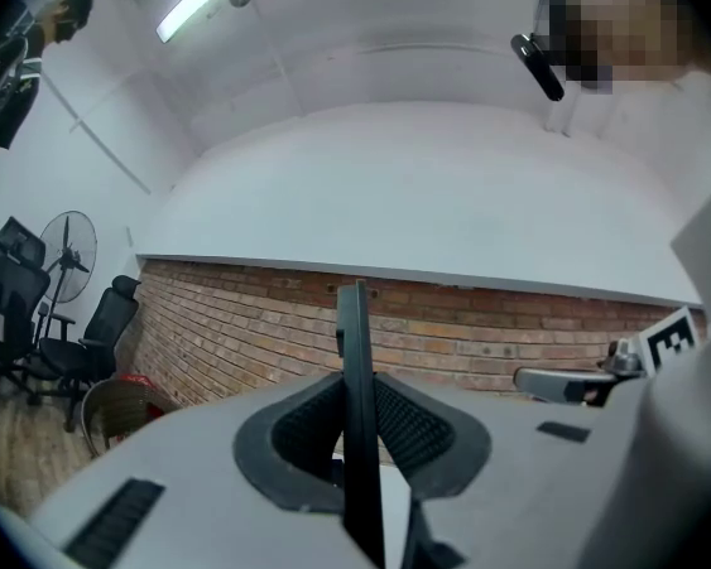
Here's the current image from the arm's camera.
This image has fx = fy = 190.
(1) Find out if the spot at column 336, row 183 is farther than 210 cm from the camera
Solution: nope
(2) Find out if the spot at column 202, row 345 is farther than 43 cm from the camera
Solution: yep
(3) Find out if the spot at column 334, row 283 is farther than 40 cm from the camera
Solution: yep
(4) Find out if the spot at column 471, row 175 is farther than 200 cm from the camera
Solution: nope
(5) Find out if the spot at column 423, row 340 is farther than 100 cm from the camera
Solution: nope
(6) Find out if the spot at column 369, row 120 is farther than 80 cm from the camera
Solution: yep
